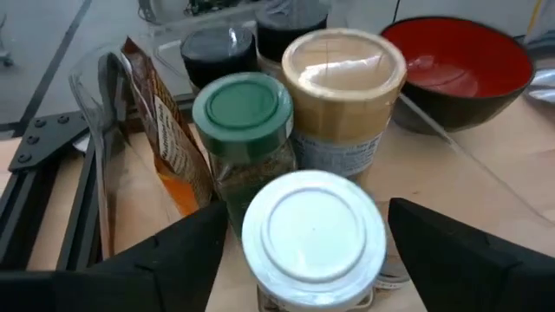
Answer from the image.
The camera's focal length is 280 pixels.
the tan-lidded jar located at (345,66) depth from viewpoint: 12.9 cm.
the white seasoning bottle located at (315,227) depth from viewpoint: 8.7 cm.
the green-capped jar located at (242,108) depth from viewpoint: 11.9 cm.
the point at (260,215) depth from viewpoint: 9.2 cm.
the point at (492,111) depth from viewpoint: 19.6 cm.
